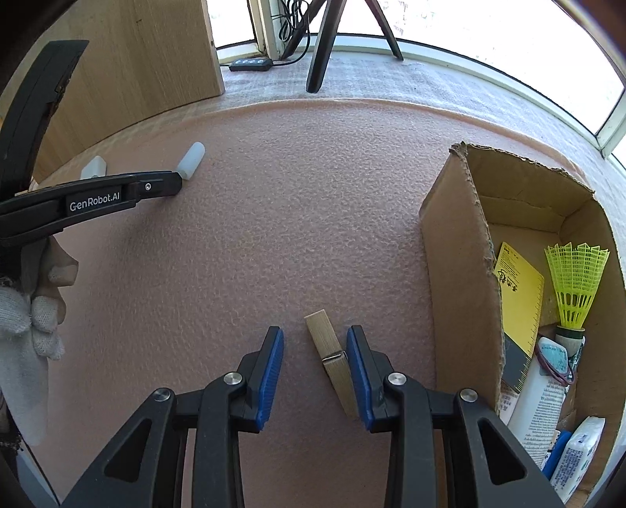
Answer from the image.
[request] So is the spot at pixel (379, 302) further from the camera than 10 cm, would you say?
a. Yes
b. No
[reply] a. Yes
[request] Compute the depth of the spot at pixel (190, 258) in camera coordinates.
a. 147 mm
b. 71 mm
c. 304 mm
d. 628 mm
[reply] a. 147 mm
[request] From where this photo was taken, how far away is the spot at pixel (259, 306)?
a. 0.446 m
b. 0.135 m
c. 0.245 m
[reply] b. 0.135 m
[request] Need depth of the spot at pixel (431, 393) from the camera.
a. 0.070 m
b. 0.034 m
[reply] a. 0.070 m
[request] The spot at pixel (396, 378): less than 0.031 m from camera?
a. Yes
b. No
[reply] b. No
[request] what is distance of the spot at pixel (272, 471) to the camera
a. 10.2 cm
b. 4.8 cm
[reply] a. 10.2 cm
